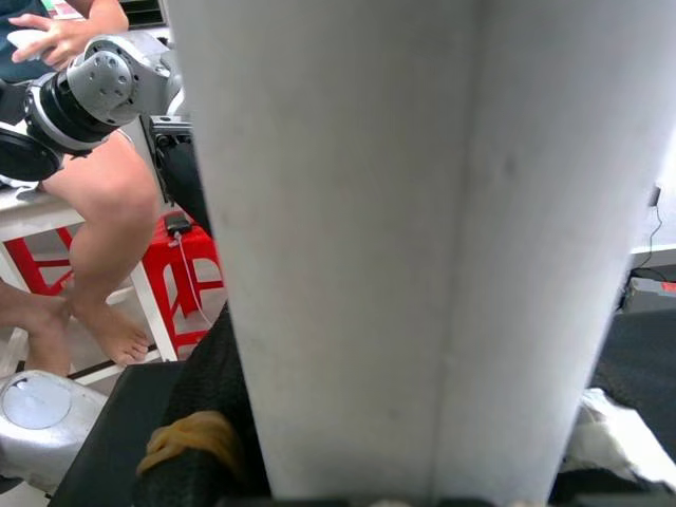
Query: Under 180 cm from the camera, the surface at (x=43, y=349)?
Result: yes
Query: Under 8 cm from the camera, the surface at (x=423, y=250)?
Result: yes
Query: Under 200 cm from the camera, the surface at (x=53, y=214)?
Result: yes
